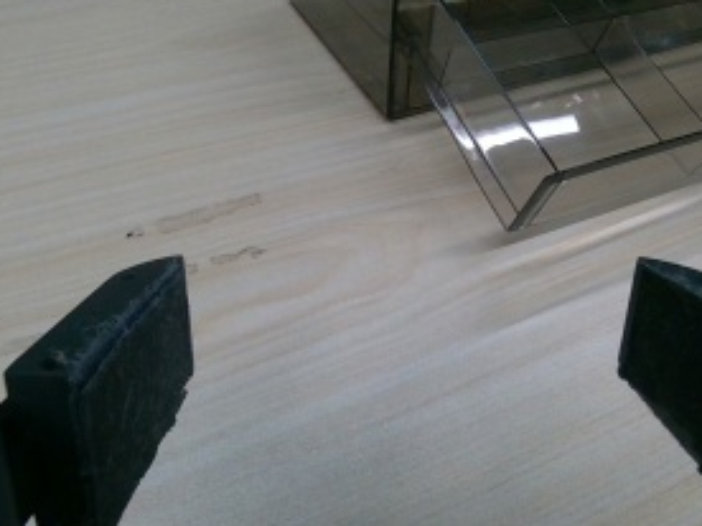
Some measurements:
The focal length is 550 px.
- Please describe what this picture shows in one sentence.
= Two dark gripper fingers are positioned above a pale wood-grain surface, with a transparent, smoky-tinted container that has an open, divided compartment at the upper right.
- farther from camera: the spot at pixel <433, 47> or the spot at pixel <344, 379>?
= spot at pixel <433, 47>
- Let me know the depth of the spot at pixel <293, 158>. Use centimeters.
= 23.0
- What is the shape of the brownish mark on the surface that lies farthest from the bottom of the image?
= It is a thin, elongated strip.
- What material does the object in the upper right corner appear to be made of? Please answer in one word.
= Plastic
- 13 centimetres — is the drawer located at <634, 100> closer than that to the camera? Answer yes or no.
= No.
